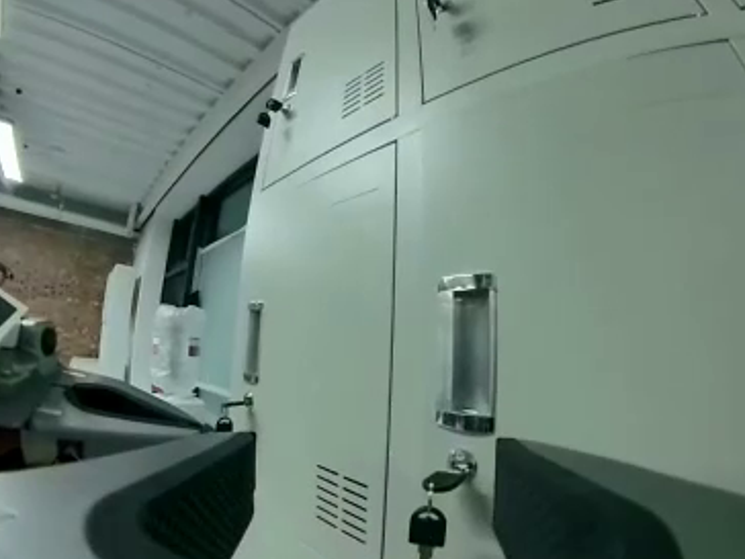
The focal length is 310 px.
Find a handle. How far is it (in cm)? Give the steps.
Pixel: (467, 351)
Endpoints: (466, 275), (466, 431)
Apparent size = 431 − 275 = 156 px
True size ≈ 10.9 cm
Depth = focal length × true size ÷ apparent size = 310 × 10.9 ÷ 156 = 21.7 cm
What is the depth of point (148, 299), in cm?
311.2
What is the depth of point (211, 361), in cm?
223.6
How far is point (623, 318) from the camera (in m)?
0.147
